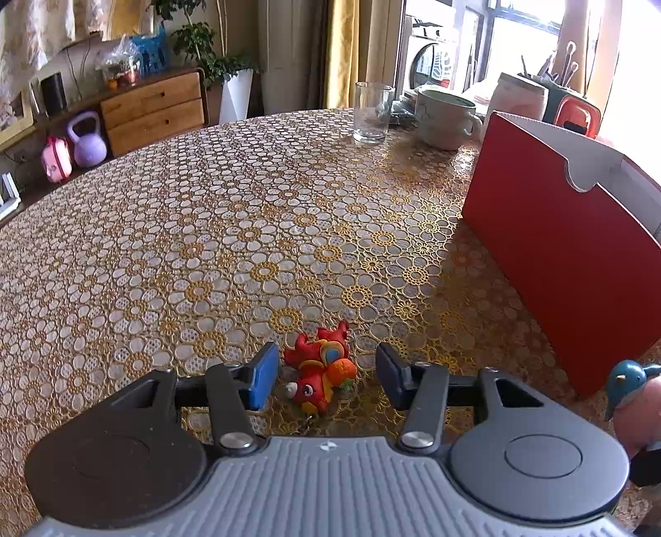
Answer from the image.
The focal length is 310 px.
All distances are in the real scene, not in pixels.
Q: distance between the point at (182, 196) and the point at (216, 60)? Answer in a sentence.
I get 138.6 centimeters.
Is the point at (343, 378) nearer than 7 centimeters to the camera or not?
no
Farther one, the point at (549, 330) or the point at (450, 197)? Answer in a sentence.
The point at (450, 197) is the more distant one.
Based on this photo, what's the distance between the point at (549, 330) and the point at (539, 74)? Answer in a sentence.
It comes to 55.3 centimeters.
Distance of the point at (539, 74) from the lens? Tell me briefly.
40.4 centimeters or so.
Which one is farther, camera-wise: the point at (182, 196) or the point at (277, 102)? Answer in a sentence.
It's the point at (277, 102).
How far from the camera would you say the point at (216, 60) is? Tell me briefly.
119.0 centimeters from the camera.
